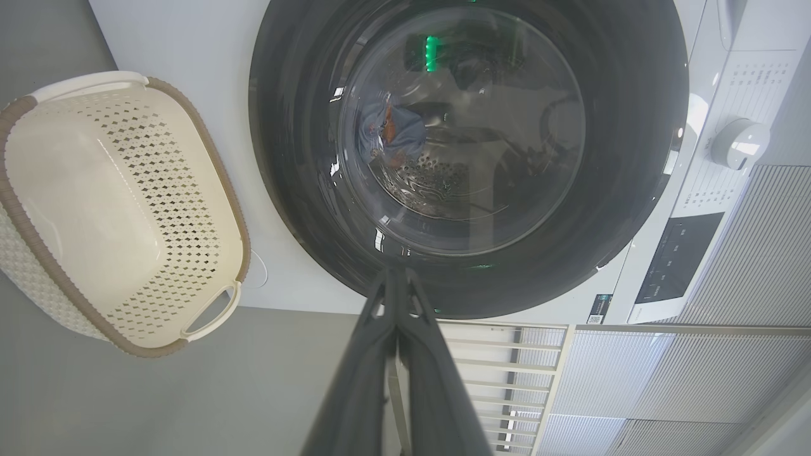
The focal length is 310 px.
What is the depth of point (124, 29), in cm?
35.6
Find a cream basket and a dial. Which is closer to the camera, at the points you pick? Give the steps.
Cream basket: pixel (113, 202), depth ~ 41.0 cm
Dial: pixel (739, 143), depth ~ 29.6 cm
Comparison: 29.6 < 41.0
Closer to the camera: dial
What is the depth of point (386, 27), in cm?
31.6
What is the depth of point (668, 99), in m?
0.26
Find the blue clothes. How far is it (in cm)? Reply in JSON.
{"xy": [389, 132], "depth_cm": 39.7}
